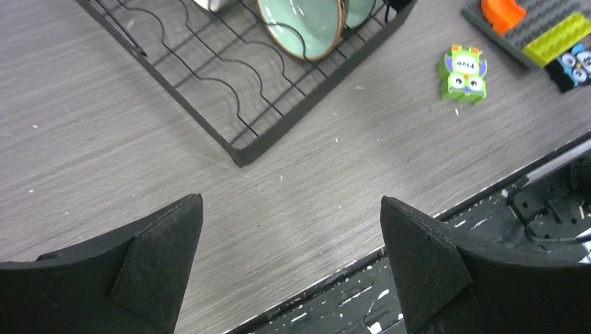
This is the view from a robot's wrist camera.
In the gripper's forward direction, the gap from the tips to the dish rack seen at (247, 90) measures 0.22 m.
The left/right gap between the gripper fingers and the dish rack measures 0.05 m left.
